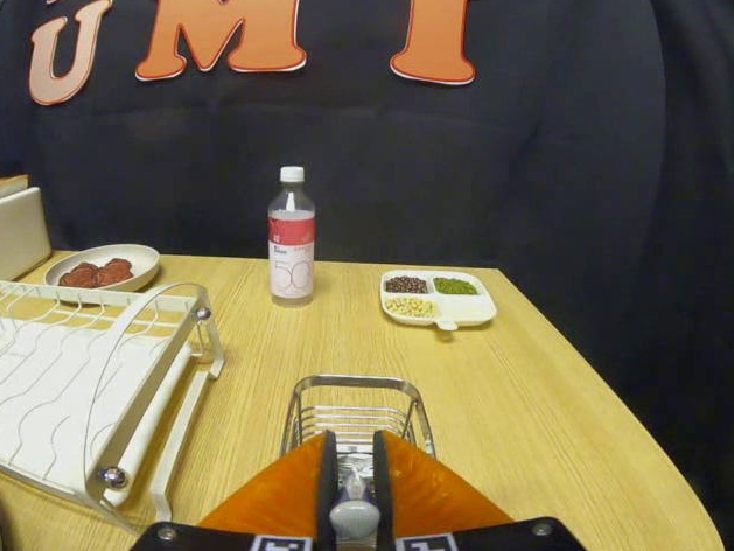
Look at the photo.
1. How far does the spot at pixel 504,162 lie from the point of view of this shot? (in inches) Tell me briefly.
Somewhere near 25.8 inches.
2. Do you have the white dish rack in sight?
yes
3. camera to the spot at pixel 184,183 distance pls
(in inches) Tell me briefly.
The depth is 25.4 inches.
